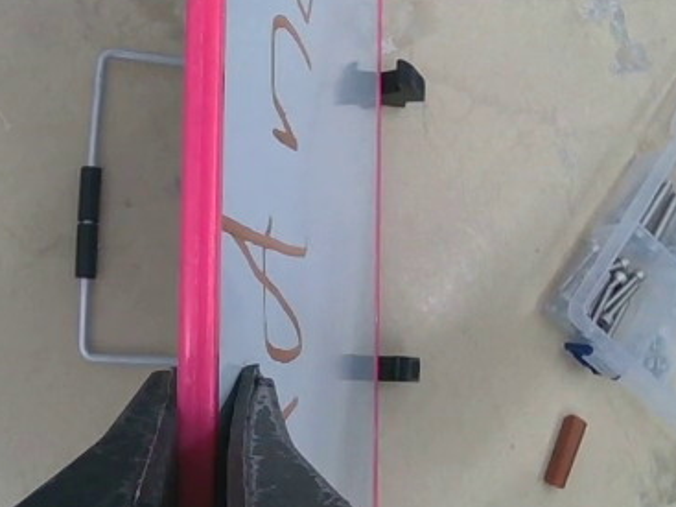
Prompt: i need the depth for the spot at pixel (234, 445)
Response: 107 mm

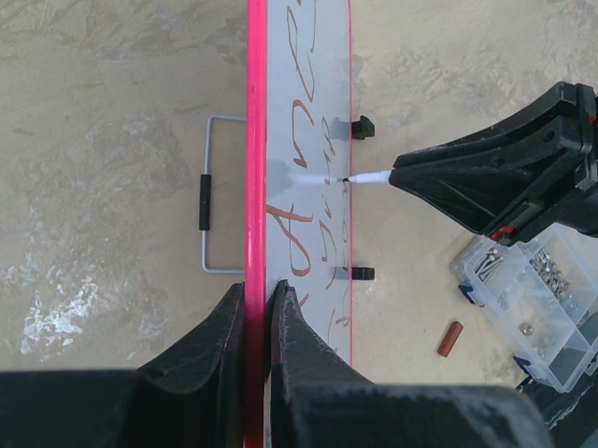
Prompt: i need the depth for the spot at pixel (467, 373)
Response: 474 mm

